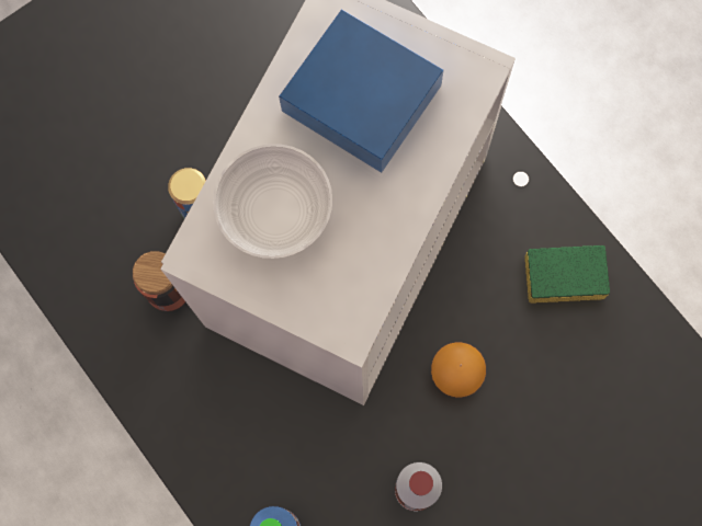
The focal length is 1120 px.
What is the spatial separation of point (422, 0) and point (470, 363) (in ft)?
3.868

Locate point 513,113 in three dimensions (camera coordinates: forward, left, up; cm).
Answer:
(241.1, -35.1, 32.2)

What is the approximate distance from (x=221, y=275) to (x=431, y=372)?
16.41 inches

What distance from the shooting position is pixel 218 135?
67.23 inches

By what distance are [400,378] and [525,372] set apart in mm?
180

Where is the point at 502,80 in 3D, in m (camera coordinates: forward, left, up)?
(1.336, -0.181, 0.218)

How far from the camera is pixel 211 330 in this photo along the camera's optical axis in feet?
5.362

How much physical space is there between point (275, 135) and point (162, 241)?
0.412 meters

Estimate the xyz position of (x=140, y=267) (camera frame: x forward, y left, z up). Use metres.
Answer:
(1.538, 0.289, -0.007)

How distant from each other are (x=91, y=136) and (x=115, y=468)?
2.660 ft

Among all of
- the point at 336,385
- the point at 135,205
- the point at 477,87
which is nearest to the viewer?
the point at 477,87

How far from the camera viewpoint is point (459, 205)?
165.7cm

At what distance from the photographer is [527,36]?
8.052 ft

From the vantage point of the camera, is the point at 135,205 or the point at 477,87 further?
the point at 135,205

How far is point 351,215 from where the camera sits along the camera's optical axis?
129.9cm

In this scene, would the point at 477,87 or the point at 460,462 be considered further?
the point at 460,462

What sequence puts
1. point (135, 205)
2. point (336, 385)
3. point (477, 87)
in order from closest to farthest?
point (477, 87) < point (336, 385) < point (135, 205)

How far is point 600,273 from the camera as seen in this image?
160.6cm

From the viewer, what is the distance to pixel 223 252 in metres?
1.291

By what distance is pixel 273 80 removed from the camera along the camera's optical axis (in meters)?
1.341

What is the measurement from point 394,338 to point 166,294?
1.086 ft

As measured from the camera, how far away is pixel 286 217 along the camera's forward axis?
129.5cm
